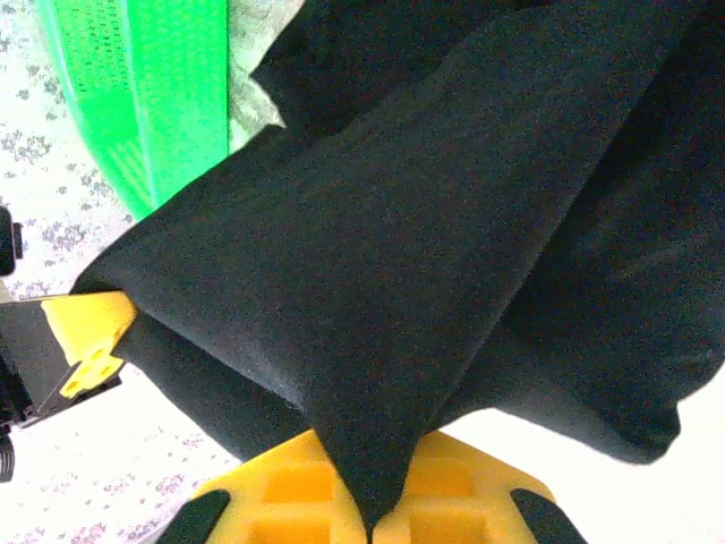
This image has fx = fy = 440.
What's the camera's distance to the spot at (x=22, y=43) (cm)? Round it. About 51cm
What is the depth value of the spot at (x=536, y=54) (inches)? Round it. About 7in
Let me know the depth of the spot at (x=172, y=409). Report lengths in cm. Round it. About 73cm
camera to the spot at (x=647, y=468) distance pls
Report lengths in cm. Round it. About 24cm
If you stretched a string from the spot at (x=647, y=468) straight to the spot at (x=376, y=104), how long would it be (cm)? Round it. About 26cm
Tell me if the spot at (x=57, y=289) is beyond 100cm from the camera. No
